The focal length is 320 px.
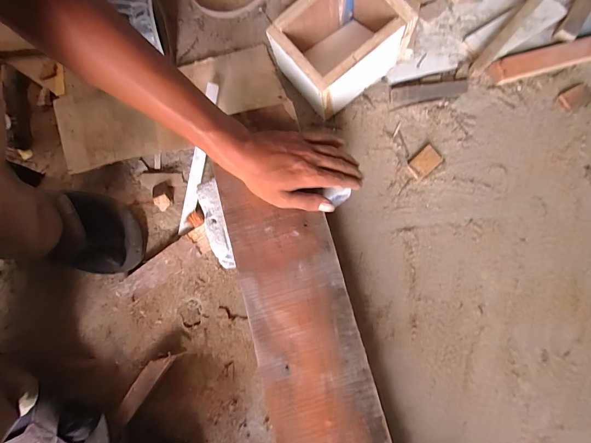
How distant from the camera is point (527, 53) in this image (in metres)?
0.520

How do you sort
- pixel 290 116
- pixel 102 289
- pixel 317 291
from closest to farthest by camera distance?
pixel 317 291 → pixel 290 116 → pixel 102 289

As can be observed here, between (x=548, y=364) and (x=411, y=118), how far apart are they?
1.329 feet

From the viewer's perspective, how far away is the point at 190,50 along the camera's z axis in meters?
0.549

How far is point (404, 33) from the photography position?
0.427m

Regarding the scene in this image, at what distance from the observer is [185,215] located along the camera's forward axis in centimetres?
48.1

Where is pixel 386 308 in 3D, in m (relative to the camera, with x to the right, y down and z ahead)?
(0.130, 0.124, 0.456)

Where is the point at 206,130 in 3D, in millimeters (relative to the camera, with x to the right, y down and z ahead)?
(-92, -94, 331)

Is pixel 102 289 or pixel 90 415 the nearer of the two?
pixel 90 415

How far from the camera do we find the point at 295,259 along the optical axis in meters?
0.381

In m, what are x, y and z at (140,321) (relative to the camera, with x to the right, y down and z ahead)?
(-0.222, 0.143, 0.460)

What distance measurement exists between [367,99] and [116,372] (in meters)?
0.555

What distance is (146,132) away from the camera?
495mm

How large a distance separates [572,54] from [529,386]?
1.696ft

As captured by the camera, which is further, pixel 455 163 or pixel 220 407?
pixel 455 163

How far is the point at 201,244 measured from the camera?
47.1cm

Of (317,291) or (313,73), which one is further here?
(313,73)

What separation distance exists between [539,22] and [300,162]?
510 millimetres

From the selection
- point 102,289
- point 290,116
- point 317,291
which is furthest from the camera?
point 102,289

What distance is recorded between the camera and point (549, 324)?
0.454 metres

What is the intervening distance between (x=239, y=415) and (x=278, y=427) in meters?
0.107

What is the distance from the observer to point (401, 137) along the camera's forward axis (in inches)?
20.16

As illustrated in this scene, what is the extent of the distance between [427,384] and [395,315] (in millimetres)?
99
